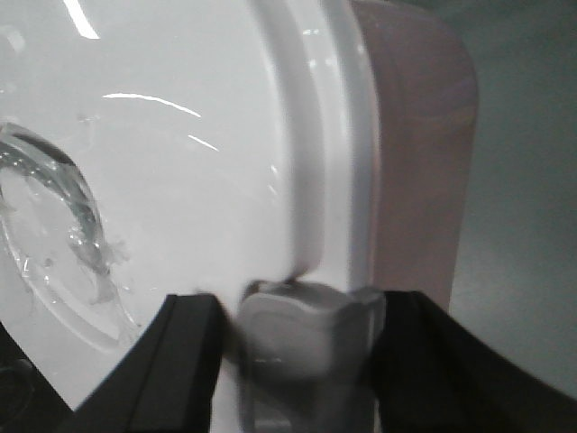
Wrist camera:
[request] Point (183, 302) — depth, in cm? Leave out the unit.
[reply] 10.5
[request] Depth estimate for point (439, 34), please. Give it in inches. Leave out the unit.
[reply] 5.7
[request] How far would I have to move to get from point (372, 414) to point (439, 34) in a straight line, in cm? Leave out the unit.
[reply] 11.5
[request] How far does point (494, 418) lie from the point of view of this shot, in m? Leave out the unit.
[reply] 0.065
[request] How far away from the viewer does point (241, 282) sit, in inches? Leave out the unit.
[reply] 4.2
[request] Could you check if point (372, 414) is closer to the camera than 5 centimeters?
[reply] no
